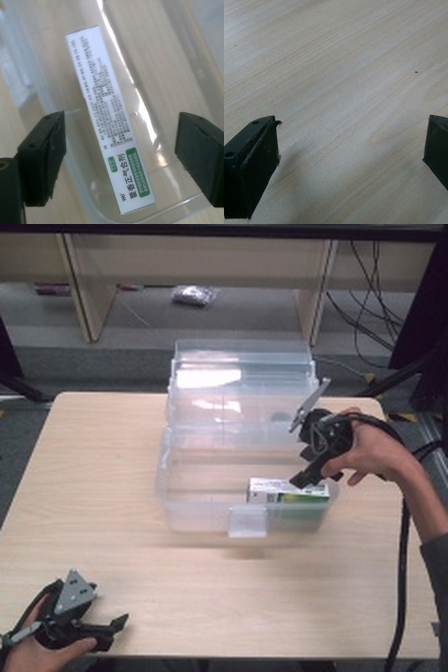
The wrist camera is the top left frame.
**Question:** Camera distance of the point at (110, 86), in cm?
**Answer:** roughly 15.4cm

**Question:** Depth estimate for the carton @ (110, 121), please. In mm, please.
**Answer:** roughly 151mm

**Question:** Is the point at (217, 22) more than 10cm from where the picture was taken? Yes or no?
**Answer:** yes

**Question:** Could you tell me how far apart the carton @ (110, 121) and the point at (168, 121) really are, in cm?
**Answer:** roughly 12.4cm

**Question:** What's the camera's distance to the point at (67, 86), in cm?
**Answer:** roughly 24.7cm

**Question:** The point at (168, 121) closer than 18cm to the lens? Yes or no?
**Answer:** no

